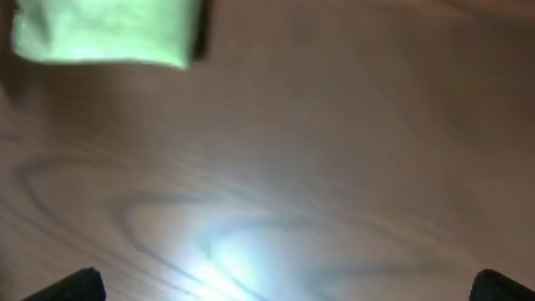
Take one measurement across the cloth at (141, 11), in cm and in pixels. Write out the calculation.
Physical span ~ 16.9 cm
Endpoints: (15, 11), (210, 11)
Span in the image = 210 - 15 = 195 px
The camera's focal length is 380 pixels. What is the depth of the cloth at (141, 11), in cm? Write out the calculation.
Distance from the camera = focal length * physical span / span in the image = 380 * 16.9 / 195 = 32.9 cm
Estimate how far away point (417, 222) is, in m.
0.281
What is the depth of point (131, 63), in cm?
34.5
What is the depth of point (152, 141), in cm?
33.8
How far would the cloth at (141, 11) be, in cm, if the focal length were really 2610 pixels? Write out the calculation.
Distance from the camera = focal length * physical span / span in the image = 2610 * 16.9 / 195 = 226.2 cm
